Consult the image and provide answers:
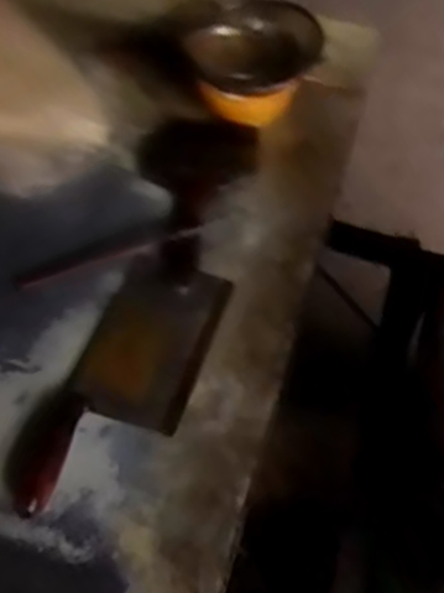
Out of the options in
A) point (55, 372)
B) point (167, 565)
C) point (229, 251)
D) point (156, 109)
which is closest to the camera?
point (167, 565)

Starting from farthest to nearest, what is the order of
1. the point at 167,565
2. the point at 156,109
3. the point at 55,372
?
the point at 156,109 → the point at 55,372 → the point at 167,565

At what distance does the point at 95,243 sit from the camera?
0.844 meters

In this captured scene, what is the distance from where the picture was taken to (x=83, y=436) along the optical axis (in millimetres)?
698

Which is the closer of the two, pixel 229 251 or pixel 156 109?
pixel 229 251

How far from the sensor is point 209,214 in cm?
84.8

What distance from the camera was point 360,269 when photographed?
1099 millimetres

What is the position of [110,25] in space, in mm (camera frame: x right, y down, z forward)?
(-136, -329, 972)

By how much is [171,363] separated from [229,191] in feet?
0.760

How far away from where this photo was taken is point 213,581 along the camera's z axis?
627mm

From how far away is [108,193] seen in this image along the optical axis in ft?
2.815

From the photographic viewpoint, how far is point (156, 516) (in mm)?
656

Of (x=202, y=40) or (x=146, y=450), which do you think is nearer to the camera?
(x=146, y=450)

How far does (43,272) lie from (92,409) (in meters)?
0.178

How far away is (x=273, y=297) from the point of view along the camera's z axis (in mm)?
787

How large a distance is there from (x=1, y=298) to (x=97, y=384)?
0.146 metres

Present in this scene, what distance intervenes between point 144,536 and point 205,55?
1.764ft

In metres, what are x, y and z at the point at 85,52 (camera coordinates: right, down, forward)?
(-0.164, -0.293, 0.960)

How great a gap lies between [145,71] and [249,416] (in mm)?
461

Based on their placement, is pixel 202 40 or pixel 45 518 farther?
pixel 202 40

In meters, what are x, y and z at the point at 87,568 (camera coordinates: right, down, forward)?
(-0.112, 0.226, 0.639)

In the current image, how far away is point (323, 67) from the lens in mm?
916

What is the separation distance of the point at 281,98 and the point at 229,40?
93 millimetres
